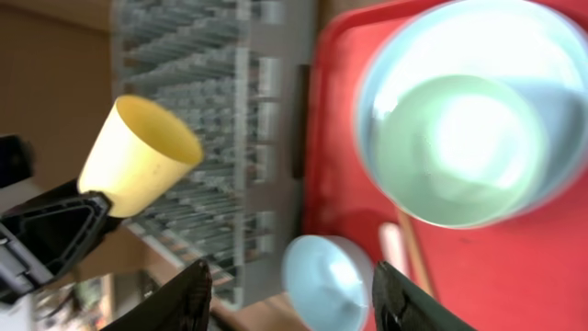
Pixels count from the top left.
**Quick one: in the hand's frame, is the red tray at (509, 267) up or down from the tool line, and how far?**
Down 10.8 cm.

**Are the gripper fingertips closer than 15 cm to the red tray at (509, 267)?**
Nope.

